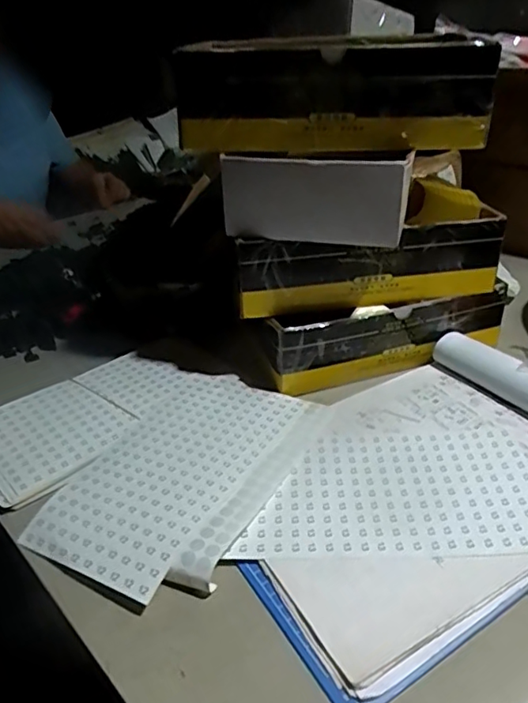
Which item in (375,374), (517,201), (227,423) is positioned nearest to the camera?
(227,423)

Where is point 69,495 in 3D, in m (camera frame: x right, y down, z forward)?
(-0.146, 0.108, 0.415)

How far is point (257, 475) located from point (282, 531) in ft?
0.172

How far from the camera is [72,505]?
40.8 centimetres

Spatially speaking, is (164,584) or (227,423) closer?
(164,584)

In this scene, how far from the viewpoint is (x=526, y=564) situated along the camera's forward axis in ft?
1.160

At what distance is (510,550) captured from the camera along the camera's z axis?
0.363 meters

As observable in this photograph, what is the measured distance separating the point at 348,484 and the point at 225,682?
0.165 m

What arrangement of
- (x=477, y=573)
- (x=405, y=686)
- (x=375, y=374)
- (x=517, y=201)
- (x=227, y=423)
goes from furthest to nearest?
1. (x=517, y=201)
2. (x=375, y=374)
3. (x=227, y=423)
4. (x=477, y=573)
5. (x=405, y=686)

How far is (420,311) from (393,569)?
0.254 m

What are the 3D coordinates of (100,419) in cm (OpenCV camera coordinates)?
(-14.5, 6.0, 49.2)

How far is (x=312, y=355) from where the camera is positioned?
1.673 feet

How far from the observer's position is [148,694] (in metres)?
0.300

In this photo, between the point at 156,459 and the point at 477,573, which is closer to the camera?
the point at 477,573

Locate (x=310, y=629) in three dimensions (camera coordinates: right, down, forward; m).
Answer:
(0.028, 0.166, 0.330)

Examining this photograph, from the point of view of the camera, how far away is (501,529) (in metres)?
0.377

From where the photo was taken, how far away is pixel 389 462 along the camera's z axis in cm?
43.9

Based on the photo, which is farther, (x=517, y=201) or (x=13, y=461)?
(x=517, y=201)

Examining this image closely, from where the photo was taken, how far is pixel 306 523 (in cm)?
39.3

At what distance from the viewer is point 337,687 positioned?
0.300 meters

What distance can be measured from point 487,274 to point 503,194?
0.980 ft

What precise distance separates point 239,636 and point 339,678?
0.063m

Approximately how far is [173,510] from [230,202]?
0.246m
